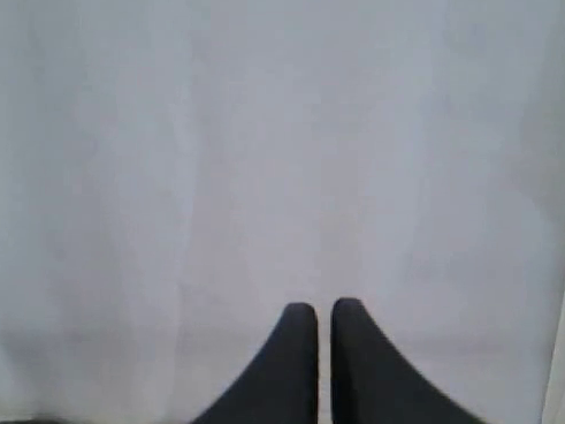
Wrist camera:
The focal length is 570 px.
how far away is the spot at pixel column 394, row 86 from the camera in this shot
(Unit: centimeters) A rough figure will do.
Around 68 cm.
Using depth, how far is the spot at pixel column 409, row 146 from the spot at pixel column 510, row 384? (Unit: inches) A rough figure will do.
Around 13 in.
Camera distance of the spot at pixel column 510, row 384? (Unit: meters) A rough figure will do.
Around 0.72 m.
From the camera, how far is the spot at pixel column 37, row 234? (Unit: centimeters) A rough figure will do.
Around 72 cm.
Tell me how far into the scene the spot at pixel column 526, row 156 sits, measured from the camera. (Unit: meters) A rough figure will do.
Around 0.68 m.
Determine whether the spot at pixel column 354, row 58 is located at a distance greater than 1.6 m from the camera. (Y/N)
N.
